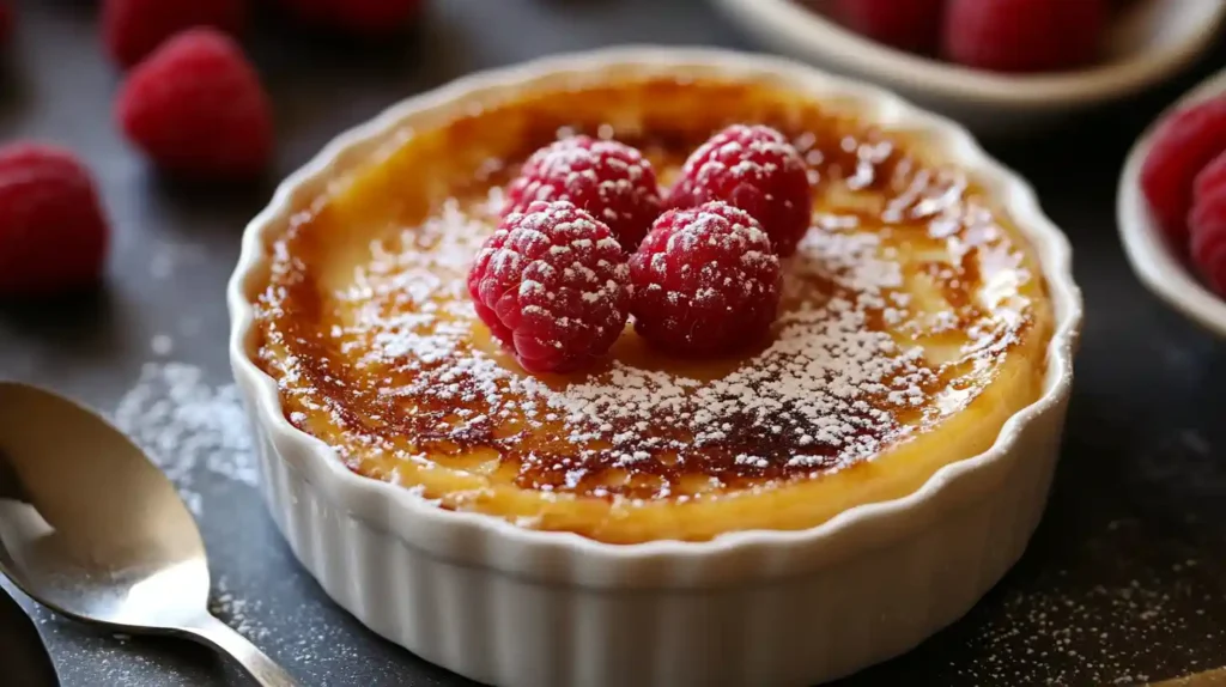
I'm curious how wide the raspberry @ (552,286) is. [mm] Roughly is fine.
20 millimetres
I'm curious how long the fresh raspberry cluster @ (641,250) is. [mm] Roughly is fine.
Around 42 millimetres, longest side.
